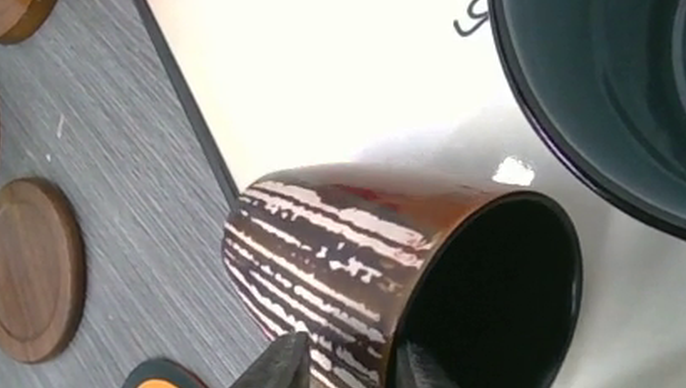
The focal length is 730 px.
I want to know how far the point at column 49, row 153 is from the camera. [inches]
13.8 inches

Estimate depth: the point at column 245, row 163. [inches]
10.1 inches

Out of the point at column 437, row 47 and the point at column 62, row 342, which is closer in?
the point at column 437, row 47

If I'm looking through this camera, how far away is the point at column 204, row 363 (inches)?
11.0 inches

